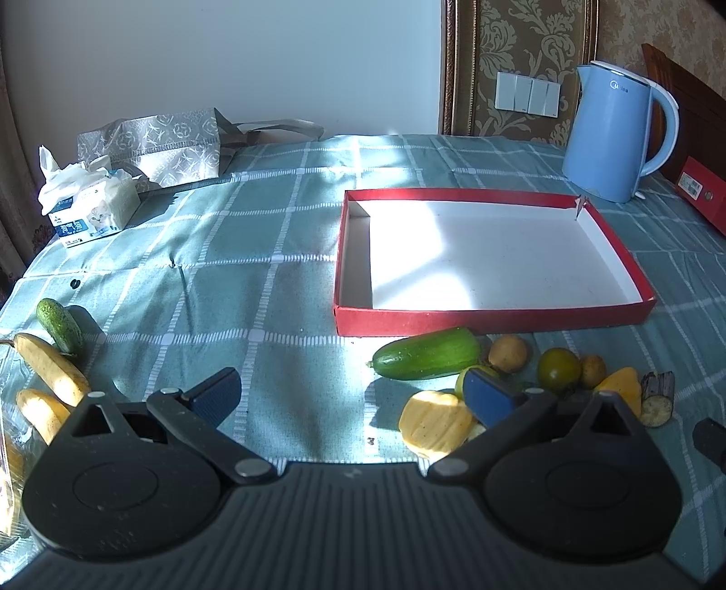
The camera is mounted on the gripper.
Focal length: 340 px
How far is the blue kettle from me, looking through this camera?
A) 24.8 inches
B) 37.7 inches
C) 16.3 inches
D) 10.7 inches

C)

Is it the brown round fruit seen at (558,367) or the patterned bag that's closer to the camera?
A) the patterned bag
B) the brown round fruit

B)

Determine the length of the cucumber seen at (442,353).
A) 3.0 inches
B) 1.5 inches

A)

